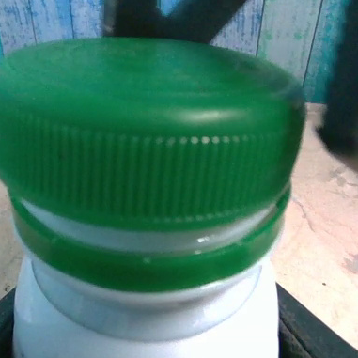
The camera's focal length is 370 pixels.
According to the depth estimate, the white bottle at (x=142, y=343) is 58 mm from the camera.
